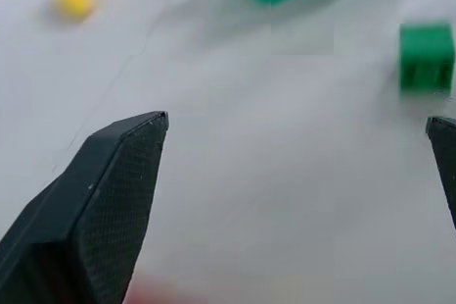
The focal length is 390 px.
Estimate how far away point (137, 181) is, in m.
0.079
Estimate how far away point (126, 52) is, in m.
0.396
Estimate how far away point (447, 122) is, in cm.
9.5
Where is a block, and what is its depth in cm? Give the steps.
Pixel: (427, 58)
Edge pixels: (399, 59), (454, 59)
Size in the image = 454 - 399 = 55 px
True size ≈ 3.2 cm
Depth = focal length · true size / size in the image = 390 · 3.2 / 55 = 22.7 cm
